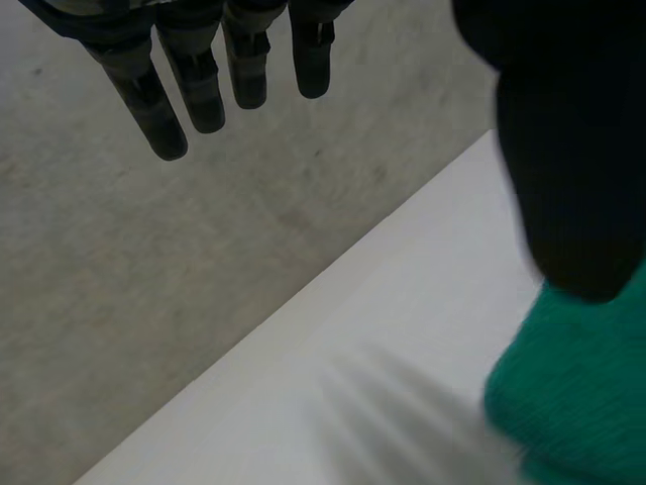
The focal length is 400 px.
- Nearer to camera: the point at (478, 354), or the point at (261, 446)?
- the point at (478, 354)
- Depth of the point at (411, 336) from the viewer (metres)?
- approx. 0.354m
- Length of the straight line joining the point at (261, 446) and the point at (195, 354) (metres)?
- approx. 0.317m
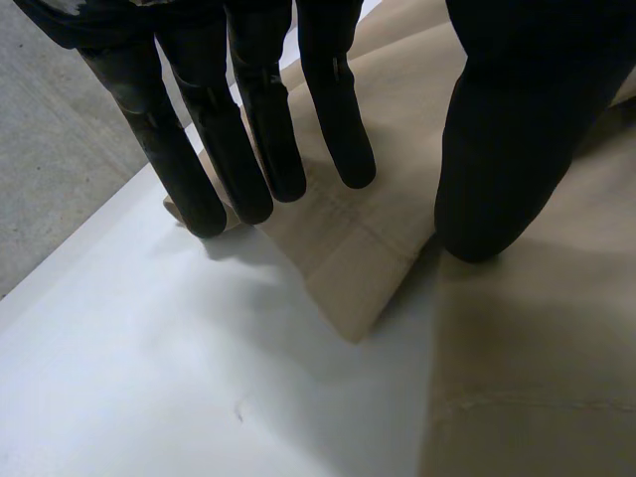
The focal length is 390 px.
- Nearer to camera: the point at (70, 82), or the point at (118, 228)?
- the point at (118, 228)
- Depth of the point at (18, 130) from the viewer (metres)?
- approx. 0.496m
- Length of the straight line joining the point at (32, 85) and the point at (118, 228) (metres)?
- approx. 0.268m
